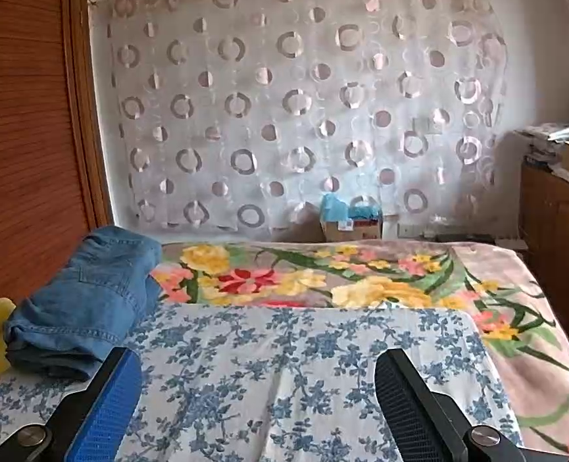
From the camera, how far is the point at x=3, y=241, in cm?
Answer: approximately 95.8 cm
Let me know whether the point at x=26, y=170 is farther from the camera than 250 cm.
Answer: no
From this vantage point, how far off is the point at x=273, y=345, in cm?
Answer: approximately 52.6 cm
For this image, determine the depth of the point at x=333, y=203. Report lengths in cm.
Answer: approximately 211.5 cm
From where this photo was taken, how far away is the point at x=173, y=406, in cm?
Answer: approximately 41.7 cm
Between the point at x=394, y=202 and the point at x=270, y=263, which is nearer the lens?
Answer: the point at x=270, y=263
